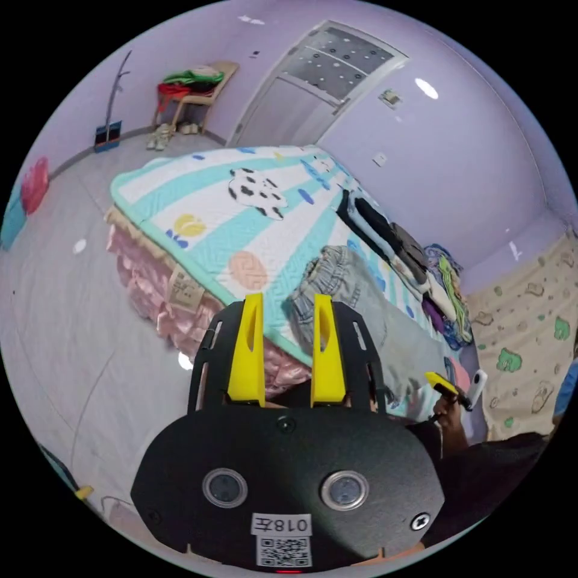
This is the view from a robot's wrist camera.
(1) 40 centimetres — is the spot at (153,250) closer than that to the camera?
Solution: Yes.
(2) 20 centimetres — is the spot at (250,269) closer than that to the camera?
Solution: No.
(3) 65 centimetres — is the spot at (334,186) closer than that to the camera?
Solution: No.
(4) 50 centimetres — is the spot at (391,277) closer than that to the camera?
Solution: No.
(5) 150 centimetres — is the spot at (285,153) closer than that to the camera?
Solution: Yes.
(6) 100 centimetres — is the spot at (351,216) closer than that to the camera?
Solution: Yes.
